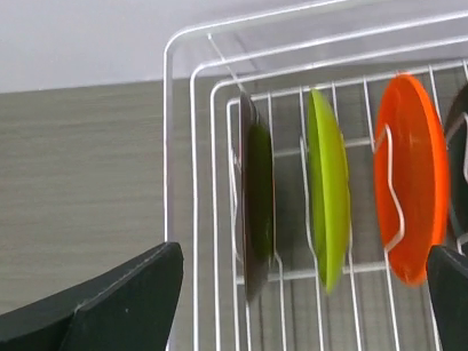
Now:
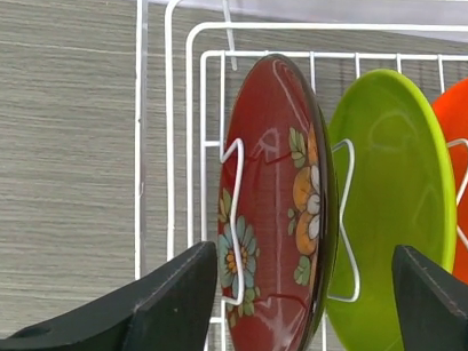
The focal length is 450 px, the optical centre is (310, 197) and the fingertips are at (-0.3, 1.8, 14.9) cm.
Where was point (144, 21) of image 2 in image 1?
[169, 93]
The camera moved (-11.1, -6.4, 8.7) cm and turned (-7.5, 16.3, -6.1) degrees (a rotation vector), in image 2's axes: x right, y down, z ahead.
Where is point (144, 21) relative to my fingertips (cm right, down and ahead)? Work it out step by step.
In image 1: (169, 93)
Lens distortion: small
With the camera's turn undone = (169, 93) rotated by (7.5, -16.3, 6.1) degrees = (18, -18)
Parallax in x = 18 − 144 = -126 px
Pixels from centre = 18 − 310 = -292 px
Depth = (focal length × move right − pixels from centre × move ahead) ÷ parallax = (450 × (-11.1) − (-292) × 8.7) ÷ (-126) = (-4995 − (-2540.4)) ÷ (-126) = -2454.6 ÷ (-126) = 19.5 cm
Right of the camera = (x − centre x) × depth ÷ focal length = (144 − 310) × 19.5 ÷ 450 = -7.2 cm
Down from the camera = (y − centre y) × depth ÷ focal length = (21 − 197) × 19.5 ÷ 450 = -7.6 cm
From the fingertips = (right, down, depth) − fingertips = (-7.2, -7.6, 19.5) − (-0.3, 1.8, 14.9) = (-6.9, -9.4, 4.6) cm
Between the fingers? no
